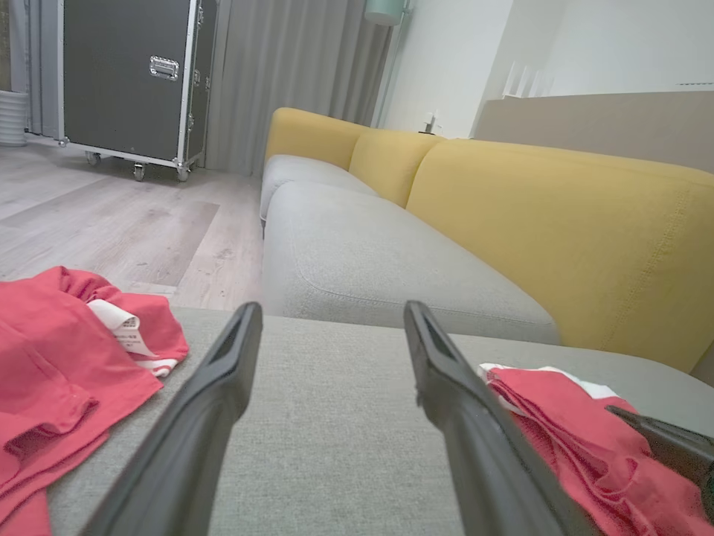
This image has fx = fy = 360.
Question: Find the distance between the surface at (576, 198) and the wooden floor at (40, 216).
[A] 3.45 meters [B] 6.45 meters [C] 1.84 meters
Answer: C

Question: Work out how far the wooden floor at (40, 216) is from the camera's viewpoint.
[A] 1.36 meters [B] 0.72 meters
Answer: A

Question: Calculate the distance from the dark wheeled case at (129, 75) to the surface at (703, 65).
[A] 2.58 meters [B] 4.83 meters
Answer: A

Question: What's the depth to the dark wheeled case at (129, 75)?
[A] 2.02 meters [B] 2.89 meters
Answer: A

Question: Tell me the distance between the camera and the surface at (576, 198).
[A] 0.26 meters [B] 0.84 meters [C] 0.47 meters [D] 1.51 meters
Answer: B

